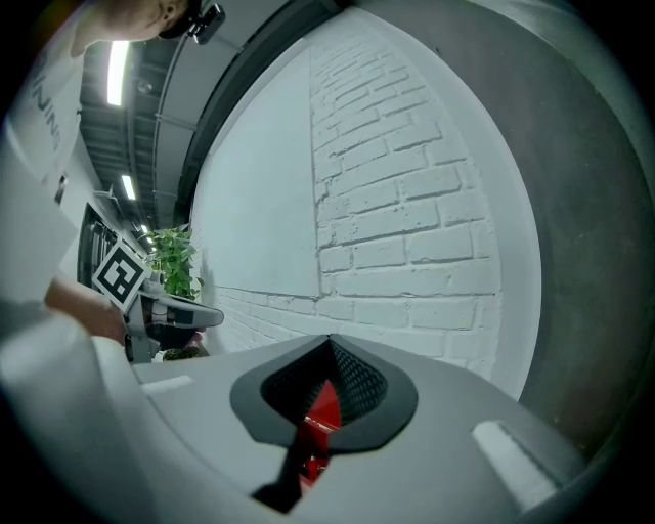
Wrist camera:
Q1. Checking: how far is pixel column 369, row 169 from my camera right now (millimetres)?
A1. 315 millimetres

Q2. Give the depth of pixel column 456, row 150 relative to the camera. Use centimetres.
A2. 20.4 centimetres

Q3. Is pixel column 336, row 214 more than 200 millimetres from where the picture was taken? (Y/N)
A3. Y

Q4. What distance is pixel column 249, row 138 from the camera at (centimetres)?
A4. 74.6 centimetres

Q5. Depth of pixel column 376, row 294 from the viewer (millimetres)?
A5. 310 millimetres

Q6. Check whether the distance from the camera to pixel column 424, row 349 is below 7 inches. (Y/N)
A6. N

